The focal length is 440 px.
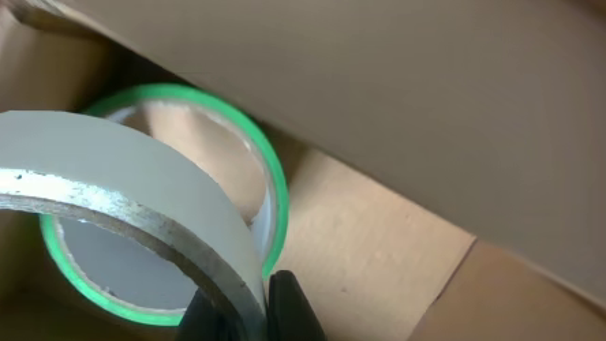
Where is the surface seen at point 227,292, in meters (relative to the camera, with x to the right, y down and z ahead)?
(-0.013, 0.020, 0.073)

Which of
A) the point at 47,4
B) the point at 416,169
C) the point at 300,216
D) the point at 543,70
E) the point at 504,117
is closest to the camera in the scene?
the point at 47,4

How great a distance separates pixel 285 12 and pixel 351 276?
0.140 metres

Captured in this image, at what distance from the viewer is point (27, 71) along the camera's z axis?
0.109 meters

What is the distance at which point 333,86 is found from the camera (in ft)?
0.384

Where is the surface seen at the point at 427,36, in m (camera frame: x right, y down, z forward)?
(0.040, -0.043, 0.144)

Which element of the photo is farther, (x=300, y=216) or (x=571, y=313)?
(x=300, y=216)

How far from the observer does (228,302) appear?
74 mm

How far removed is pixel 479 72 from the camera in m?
0.146

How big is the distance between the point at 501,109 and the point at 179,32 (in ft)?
0.326

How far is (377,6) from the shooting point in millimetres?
140

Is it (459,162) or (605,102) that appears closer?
(459,162)

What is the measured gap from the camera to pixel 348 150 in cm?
11.0

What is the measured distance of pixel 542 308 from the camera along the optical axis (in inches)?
6.63

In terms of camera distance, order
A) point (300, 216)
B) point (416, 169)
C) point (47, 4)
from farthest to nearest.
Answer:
1. point (300, 216)
2. point (416, 169)
3. point (47, 4)

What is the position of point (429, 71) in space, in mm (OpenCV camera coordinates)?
(38, -30, 136)

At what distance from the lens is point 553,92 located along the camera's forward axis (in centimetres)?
15.8

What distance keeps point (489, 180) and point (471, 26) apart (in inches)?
2.43

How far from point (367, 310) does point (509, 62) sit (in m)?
0.133

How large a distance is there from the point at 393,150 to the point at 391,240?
0.112 m

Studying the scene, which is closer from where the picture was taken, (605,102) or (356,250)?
(605,102)

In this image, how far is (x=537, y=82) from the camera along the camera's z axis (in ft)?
0.515

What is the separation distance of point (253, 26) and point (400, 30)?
0.050 metres
